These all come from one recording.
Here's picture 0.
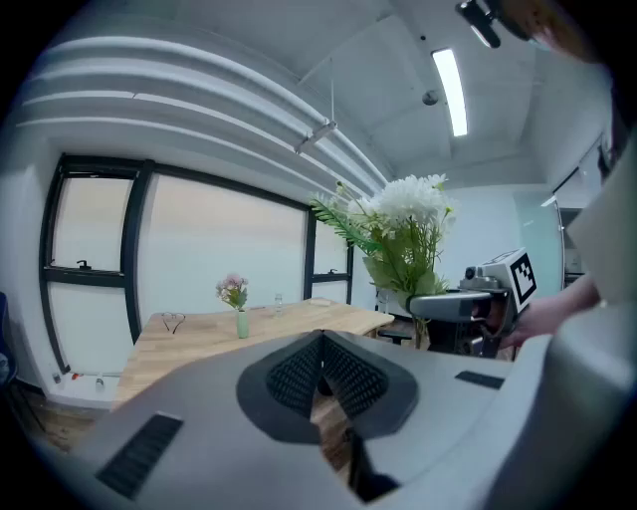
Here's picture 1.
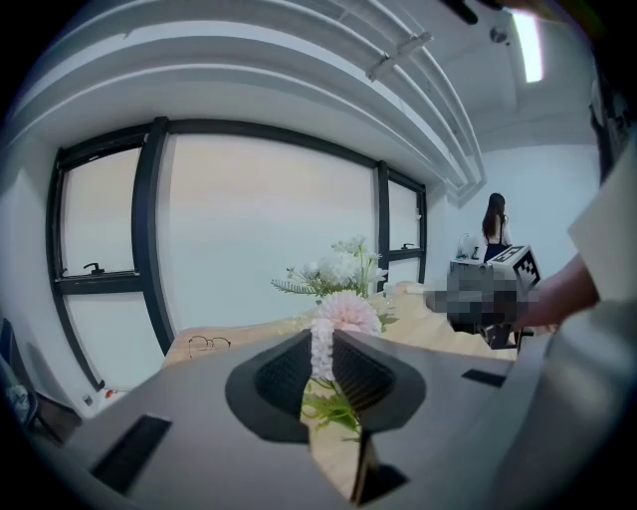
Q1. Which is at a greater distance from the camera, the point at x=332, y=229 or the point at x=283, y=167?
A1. the point at x=332, y=229

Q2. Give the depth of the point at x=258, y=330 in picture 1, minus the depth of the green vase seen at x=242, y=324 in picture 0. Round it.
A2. -3 in

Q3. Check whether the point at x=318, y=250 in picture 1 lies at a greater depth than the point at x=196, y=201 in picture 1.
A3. yes

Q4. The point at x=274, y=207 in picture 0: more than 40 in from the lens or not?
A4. yes

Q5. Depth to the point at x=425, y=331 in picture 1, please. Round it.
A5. 17 in

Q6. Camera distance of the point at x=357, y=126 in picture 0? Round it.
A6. 75 in

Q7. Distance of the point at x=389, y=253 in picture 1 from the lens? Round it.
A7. 53 in

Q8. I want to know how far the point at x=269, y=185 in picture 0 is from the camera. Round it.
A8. 50 in

